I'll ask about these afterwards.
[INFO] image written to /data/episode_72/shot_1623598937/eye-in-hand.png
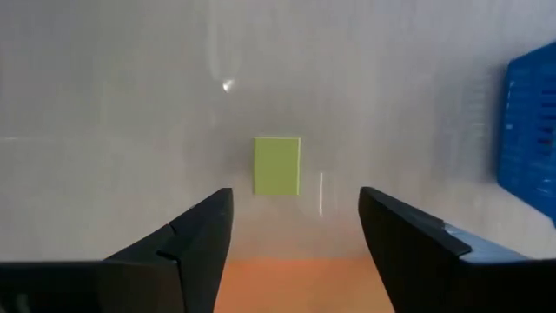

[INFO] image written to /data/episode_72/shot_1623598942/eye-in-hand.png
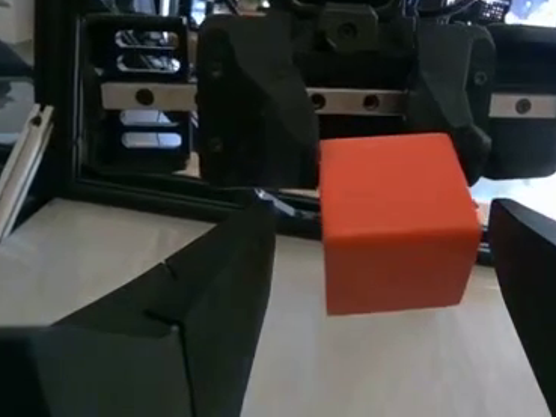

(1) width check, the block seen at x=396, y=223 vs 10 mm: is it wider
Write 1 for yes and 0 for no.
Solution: 1
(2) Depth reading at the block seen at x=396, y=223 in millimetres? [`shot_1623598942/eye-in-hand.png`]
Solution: Roughly 92 mm from the viewpoint.
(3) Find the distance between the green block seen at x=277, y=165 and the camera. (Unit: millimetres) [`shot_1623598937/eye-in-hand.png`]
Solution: Estimated at 182 mm.
